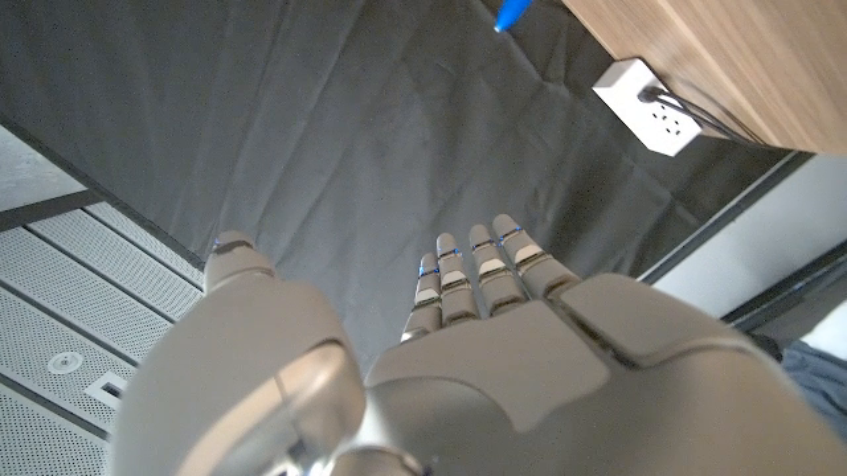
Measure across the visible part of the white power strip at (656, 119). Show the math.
True span ≈ 15.2 cm
Edges: (610, 67), (682, 148)
Span in the image = √((682 − 610)² + (148 − 67)²) = 108 px
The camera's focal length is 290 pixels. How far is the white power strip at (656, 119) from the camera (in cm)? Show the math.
Depth = focal length × true span ÷ span in the image = 290 × 15.2 ÷ 108 = 40.8 cm
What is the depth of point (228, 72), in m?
0.547
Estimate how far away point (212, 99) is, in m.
0.572
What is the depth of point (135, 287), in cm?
123.1
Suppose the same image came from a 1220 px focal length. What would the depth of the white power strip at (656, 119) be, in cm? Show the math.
Depth = focal length × true span ÷ span in the image = 1220 × 15.2 ÷ 108 = 171.7 cm
